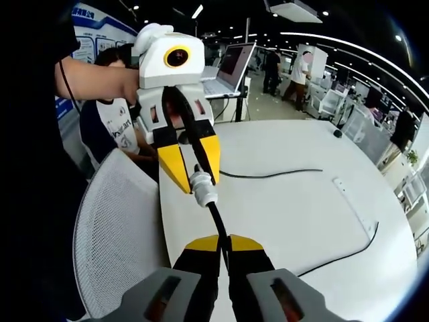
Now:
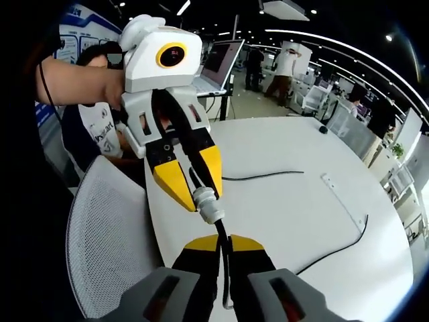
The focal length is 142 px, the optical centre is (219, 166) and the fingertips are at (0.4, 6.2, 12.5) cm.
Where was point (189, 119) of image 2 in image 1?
[194, 112]
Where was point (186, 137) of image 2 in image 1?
[189, 126]
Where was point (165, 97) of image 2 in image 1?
[174, 93]
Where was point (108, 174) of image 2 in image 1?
[123, 166]
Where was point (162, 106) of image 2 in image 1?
[171, 100]
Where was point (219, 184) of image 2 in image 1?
[216, 171]
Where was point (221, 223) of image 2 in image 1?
[215, 208]
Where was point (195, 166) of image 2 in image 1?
[197, 154]
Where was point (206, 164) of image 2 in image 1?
[204, 150]
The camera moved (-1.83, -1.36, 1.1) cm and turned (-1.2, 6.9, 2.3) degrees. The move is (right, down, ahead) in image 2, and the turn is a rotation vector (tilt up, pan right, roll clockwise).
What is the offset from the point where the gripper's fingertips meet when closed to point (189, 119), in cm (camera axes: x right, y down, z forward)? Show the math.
In image 1: (194, 112)
Lens distortion: small
Without the rotation = (194, 112) rotated by (1.2, -6.9, -2.3) degrees = (173, 108)
Parallax in x = 173 - 189 = -16 px
Pixels from centre = 173 - 219 = -46 px
Depth = (focal length * move right - pixels from centre * move ahead) / parallax = (142 * (-1.83) - (-46) * 1.1) / (-16) = (-259.86 - (-50.6)) / (-16) = -209.26 / (-16) = 13.1 cm
Right of the camera: about -3.0 cm
Down from the camera: about -4.6 cm
From the fingertips = (right, down, depth) - fingertips = (-3.0, -4.6, 13.1) - (0.4, 6.2, 12.5) = (-3.4, -10.8, 0.6) cm
Would closing now pinch that exact spot? no
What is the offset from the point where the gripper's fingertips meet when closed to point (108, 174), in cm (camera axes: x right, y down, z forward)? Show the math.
In image 1: (123, 166)
Lens distortion: too large to triangulate
Depth by eye: about 23.3 cm
Right of the camera: about -23.4 cm
Down from the camera: about 1.7 cm
From the fingertips = (right, down, depth) - fingertips = (-23.4, 1.7, 23.3) - (0.4, 6.2, 12.5) = (-23.8, -4.5, 10.8) cm
Would closing now pinch that exact spot? no
